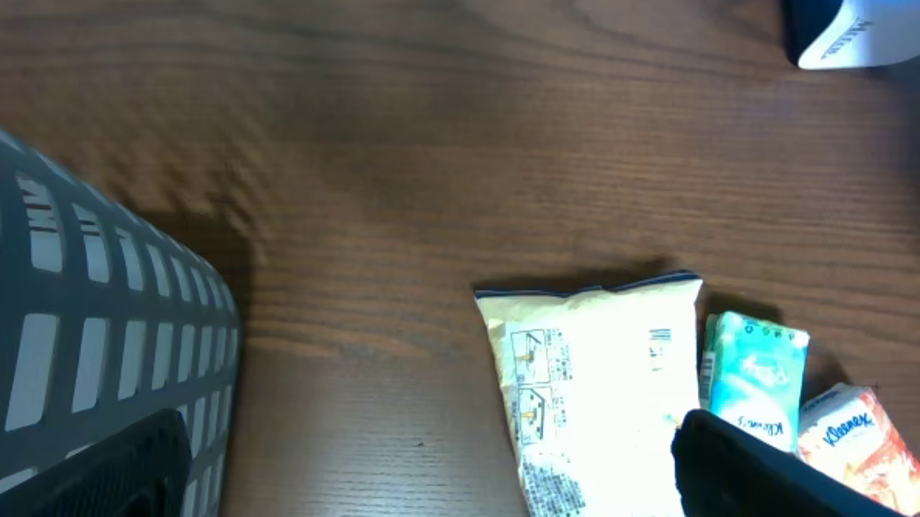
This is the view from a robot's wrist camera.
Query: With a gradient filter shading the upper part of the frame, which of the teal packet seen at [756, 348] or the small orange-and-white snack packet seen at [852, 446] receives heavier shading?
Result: the teal packet
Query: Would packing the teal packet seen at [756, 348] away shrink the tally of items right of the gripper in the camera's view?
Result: yes
